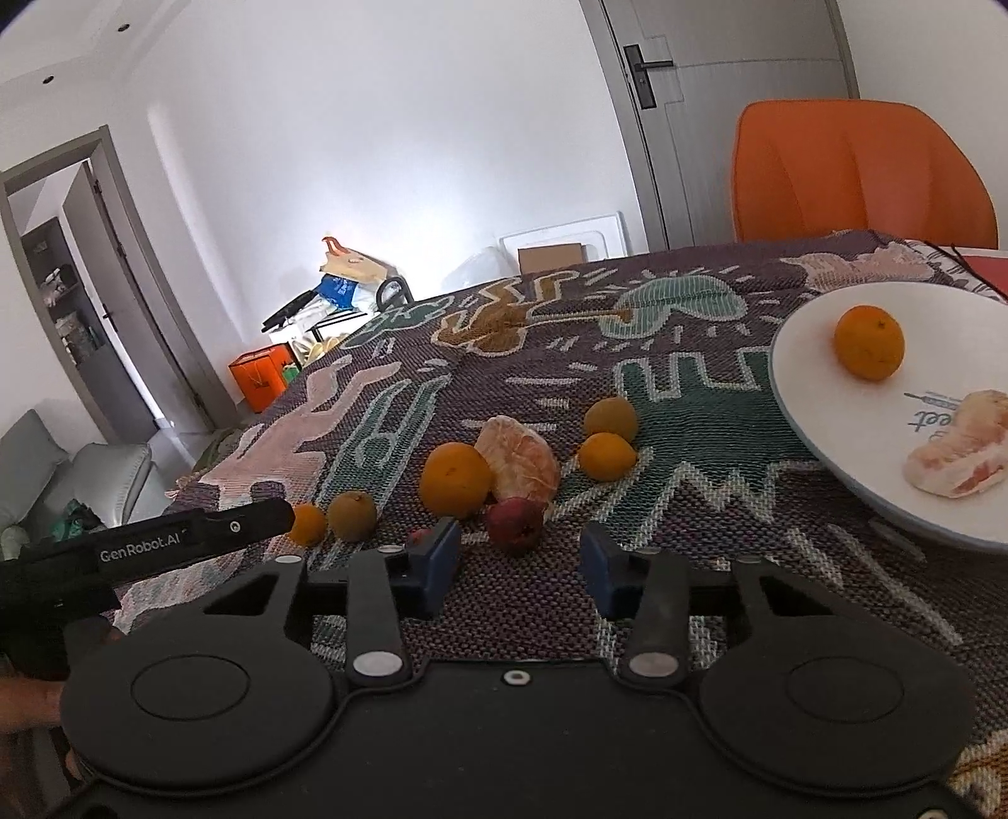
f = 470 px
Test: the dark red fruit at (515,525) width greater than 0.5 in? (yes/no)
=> yes
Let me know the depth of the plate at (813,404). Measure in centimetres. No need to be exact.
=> That's 18 cm.
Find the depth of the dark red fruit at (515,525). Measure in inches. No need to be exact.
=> Roughly 8 in.
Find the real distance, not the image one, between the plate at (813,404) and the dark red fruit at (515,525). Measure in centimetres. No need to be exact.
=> Just about 15 cm.
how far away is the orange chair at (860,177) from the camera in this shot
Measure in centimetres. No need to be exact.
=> Roughly 52 cm from the viewpoint.
